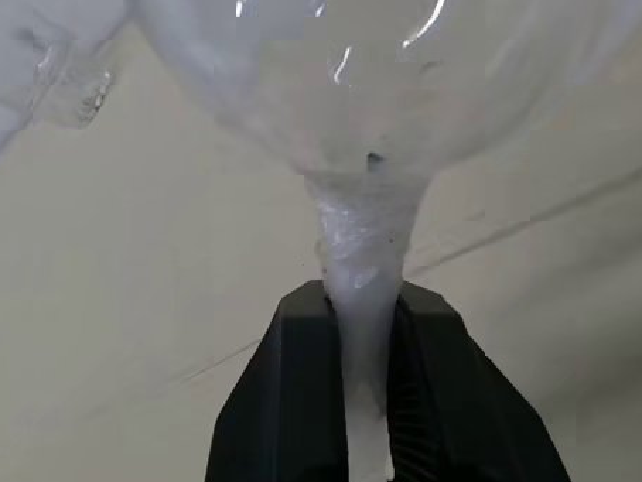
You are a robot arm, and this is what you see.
The distance between the camera and the surface at (587, 185) comes out to 16 centimeters.
The distance from the camera to the surface at (560, 287) is 15 centimeters.
Looking at the surface at (325, 386) and the surface at (505, 286), what sits nearer the lens is the surface at (325, 386).
